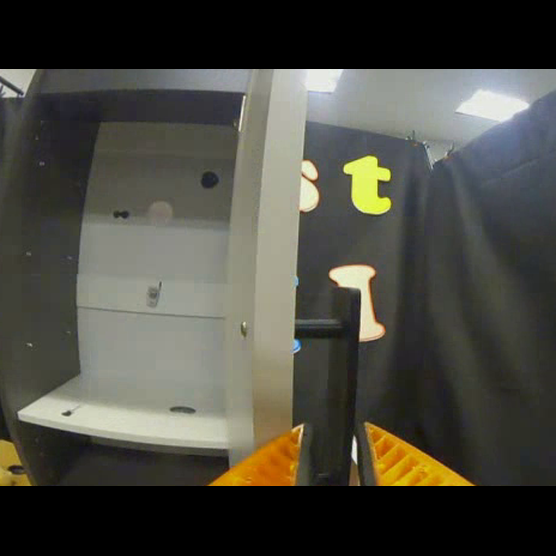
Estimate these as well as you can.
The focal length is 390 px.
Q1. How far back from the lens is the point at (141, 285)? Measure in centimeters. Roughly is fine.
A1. The range from the camera to the point at (141, 285) is 77 centimetres.

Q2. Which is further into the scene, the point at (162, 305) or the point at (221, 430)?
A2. Of the point at (162, 305) and the point at (221, 430), the one sitting further away is the point at (162, 305).

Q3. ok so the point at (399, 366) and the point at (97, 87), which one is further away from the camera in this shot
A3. As for the point at (399, 366) and the point at (97, 87), the farther away is the point at (399, 366).

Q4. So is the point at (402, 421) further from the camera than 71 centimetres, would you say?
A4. Yes

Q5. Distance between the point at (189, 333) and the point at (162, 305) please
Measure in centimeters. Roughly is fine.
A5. The segment joining the point at (189, 333) and the point at (162, 305) has a length of 8 centimetres.

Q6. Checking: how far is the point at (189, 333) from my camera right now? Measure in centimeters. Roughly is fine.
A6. The depth at the point at (189, 333) is 77 centimetres.

